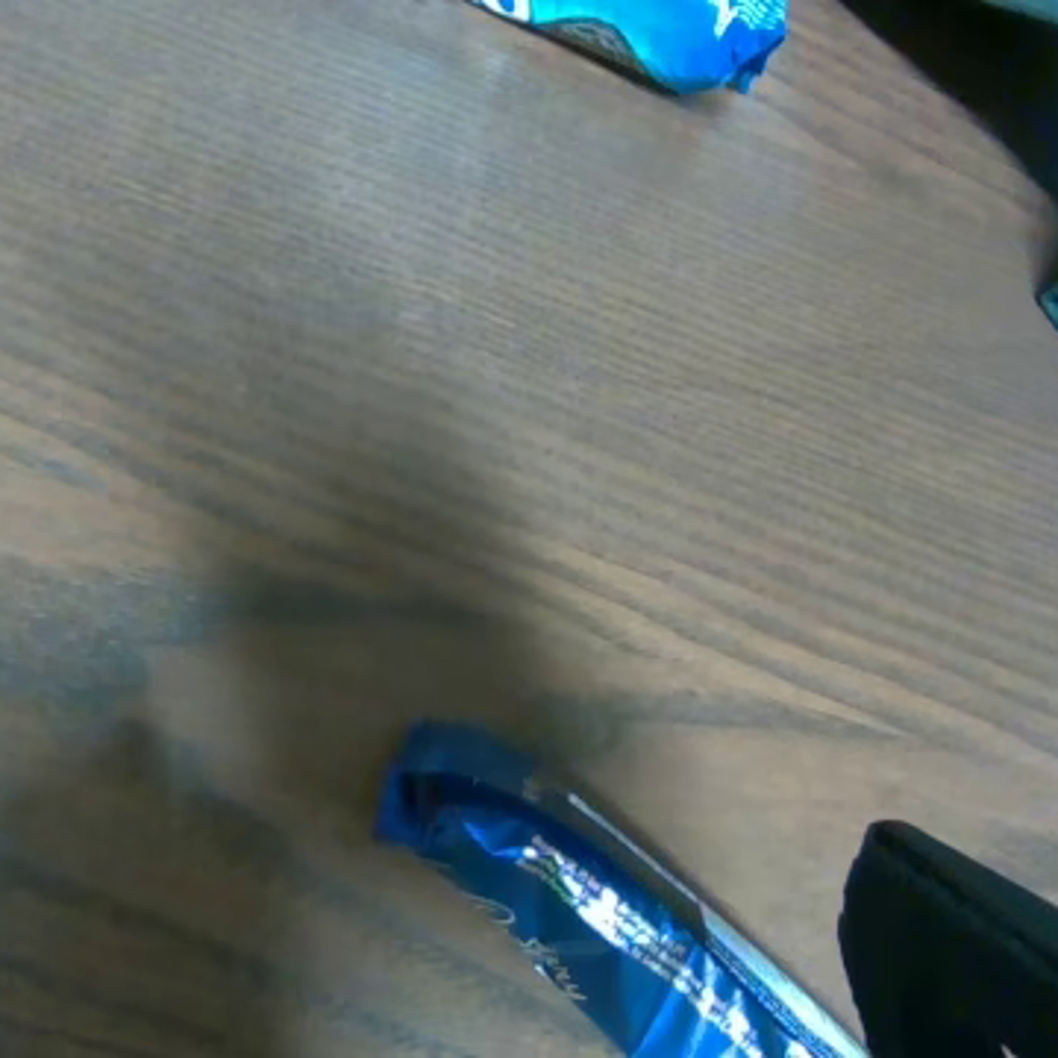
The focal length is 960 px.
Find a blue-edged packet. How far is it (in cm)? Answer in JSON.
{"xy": [636, 950], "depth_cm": 18.1}
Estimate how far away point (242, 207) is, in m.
0.240
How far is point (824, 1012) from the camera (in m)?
0.197
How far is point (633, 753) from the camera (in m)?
0.212
